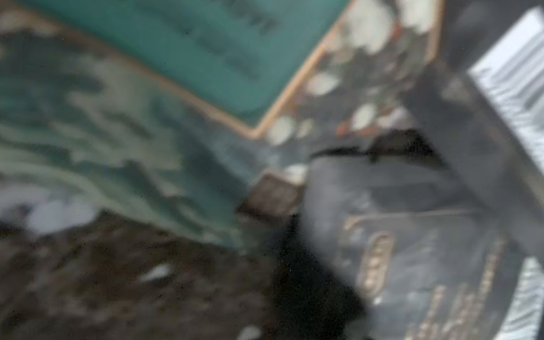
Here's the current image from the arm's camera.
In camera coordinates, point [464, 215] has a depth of 9.0 centimetres.
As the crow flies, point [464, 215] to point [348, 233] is 2.5 centimetres.
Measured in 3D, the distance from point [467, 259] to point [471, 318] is 1.8 centimetres.
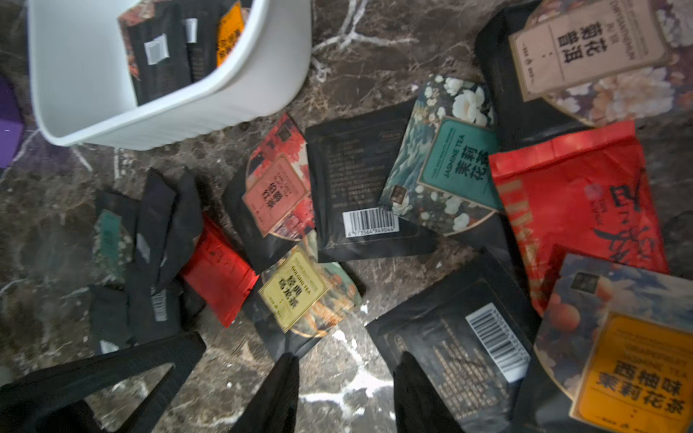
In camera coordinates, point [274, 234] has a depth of 18.5 centimetres.
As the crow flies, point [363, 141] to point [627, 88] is 12.2 centimetres.
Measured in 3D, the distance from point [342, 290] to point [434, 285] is 6.0 centimetres.
